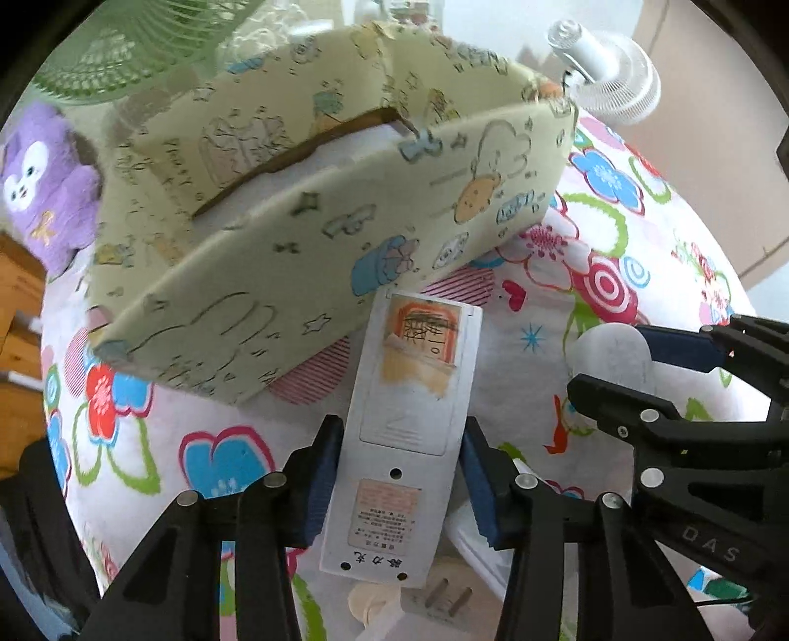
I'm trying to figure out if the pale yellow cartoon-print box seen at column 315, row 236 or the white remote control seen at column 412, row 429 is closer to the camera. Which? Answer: The pale yellow cartoon-print box.
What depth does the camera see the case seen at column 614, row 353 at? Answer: Around 11.4 cm.
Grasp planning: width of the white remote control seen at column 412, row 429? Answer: Around 4.2 cm.
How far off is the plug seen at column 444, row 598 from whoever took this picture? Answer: Around 10.8 cm.
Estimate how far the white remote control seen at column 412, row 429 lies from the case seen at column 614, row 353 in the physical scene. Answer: Around 9.9 cm.
